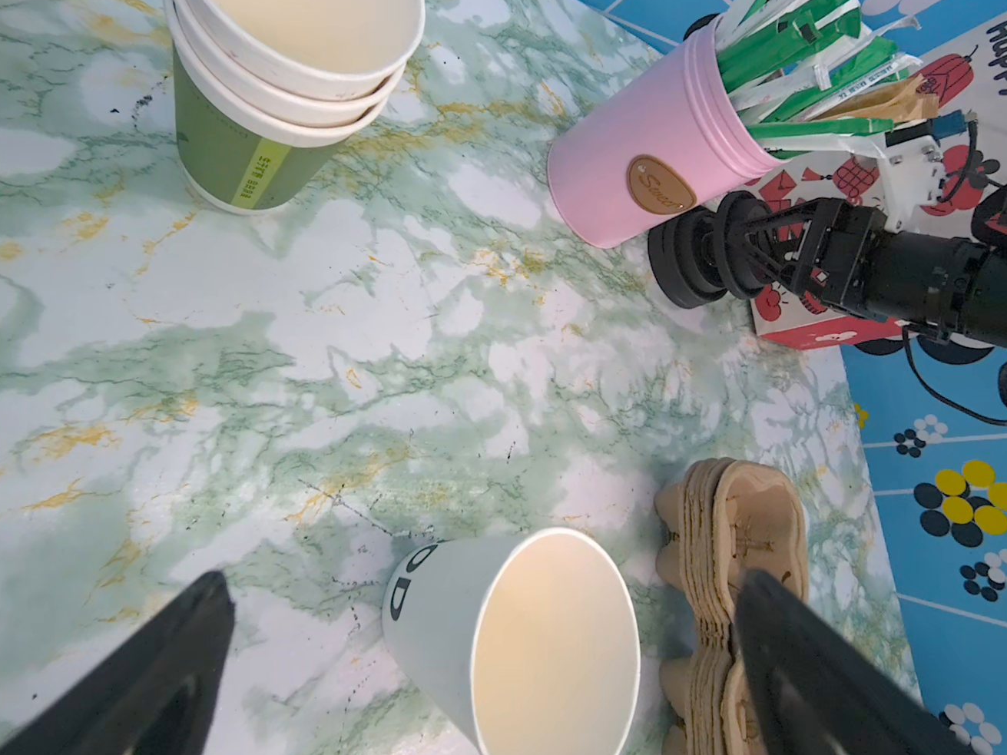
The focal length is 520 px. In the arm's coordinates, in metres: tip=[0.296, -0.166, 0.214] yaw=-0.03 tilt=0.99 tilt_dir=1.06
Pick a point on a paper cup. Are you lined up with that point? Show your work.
Paper cup: at (508, 614)
Where the gripper would land if lowered vertically: (233, 548)
Error right in the image ~ 0.145 m
Error up in the image ~ -0.035 m
Image right, in the arm's axes = (cos(yaw), sin(yaw)) = (cos(-0.03), sin(-0.03)) = (1.000, -0.030)
Image up, in the arm's axes = (-sin(yaw), cos(yaw)) = (0.030, 1.000)
Move = error right * image right + error up * image up = 0.145 * (1.000, -0.030) + (-0.035) * (0.030, 1.000) = (0.144, -0.039) m
New position = tip + move = (0.296, -0.166) + (0.144, -0.039) = (0.440, -0.205) m
Length of the move = sqrt(0.144**2 + (-0.039)**2) = 0.149 m
Lined up (within 0.02 m)? 0.149 >= 0.02, so no
